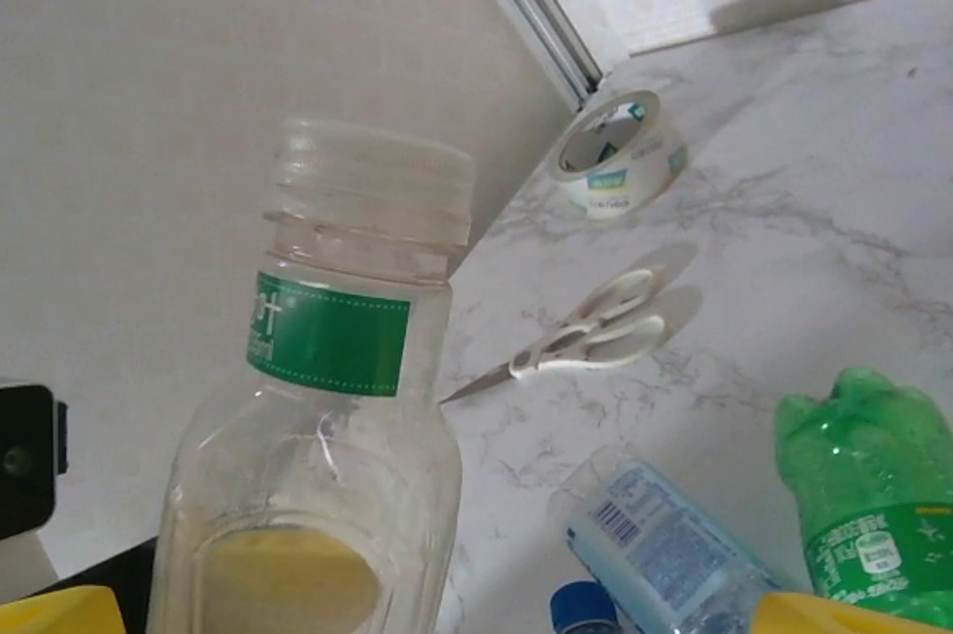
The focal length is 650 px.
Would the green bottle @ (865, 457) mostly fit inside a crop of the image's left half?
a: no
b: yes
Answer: a
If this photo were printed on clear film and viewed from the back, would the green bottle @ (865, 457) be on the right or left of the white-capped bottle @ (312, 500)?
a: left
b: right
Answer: a
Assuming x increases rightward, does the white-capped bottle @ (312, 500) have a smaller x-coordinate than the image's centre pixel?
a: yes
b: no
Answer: a
